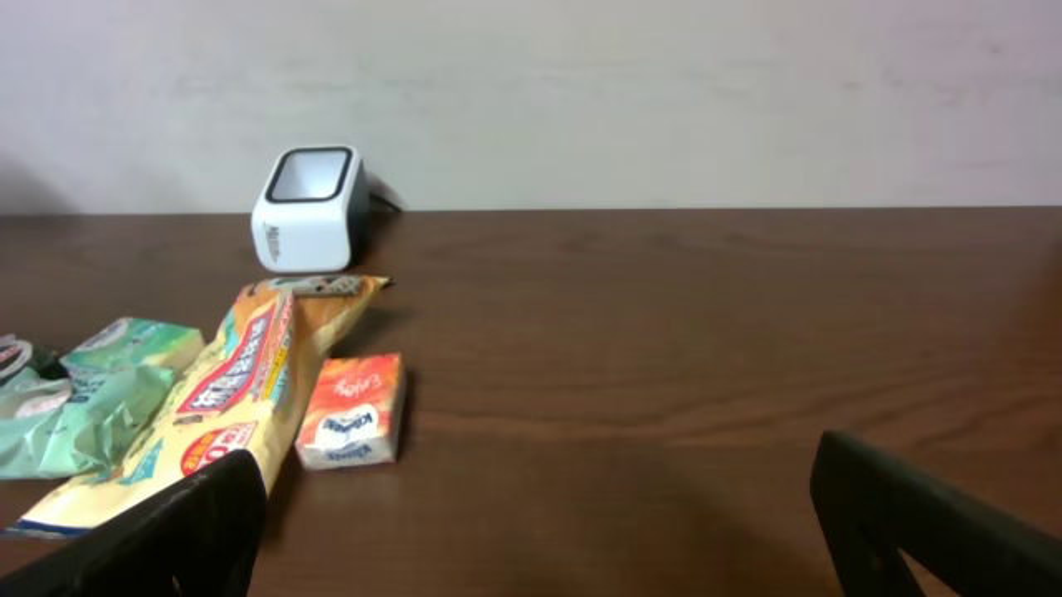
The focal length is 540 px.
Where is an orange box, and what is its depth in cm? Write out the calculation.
Position in the image: (349, 433)
Edges: (307, 411), (400, 411)
Size in pixels = 400 - 307 = 93 px
Physical size ~ 5.3 cm
Distance = focal length * physical size / size in pixels = 540 * 5.3 / 93 = 30.8 cm
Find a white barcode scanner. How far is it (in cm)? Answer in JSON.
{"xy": [311, 208], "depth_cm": 48.2}
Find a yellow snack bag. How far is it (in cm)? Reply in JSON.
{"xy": [234, 405], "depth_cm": 29.8}
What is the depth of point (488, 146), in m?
0.582
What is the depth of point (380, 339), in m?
0.411
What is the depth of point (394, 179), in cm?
60.9
